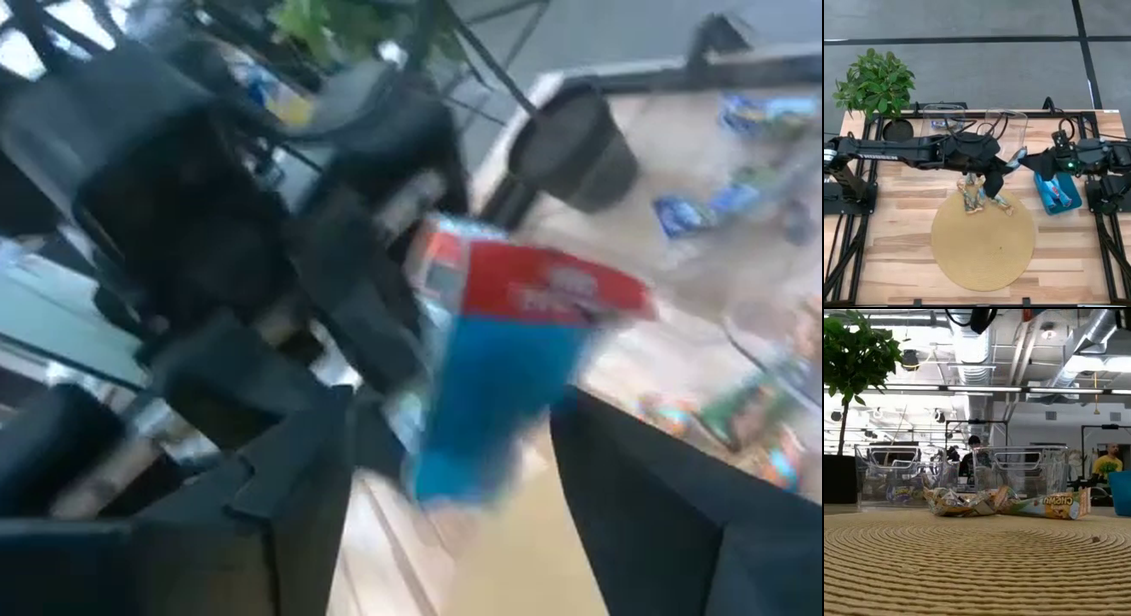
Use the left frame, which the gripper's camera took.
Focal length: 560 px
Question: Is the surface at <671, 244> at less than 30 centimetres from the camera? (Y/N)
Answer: N

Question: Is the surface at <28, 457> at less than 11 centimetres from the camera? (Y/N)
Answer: N

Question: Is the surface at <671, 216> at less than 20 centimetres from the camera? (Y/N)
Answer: N

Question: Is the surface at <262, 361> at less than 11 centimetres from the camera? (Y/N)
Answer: N

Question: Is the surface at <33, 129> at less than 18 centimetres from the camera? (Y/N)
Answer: Y

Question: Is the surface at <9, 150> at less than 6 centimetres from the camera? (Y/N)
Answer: N

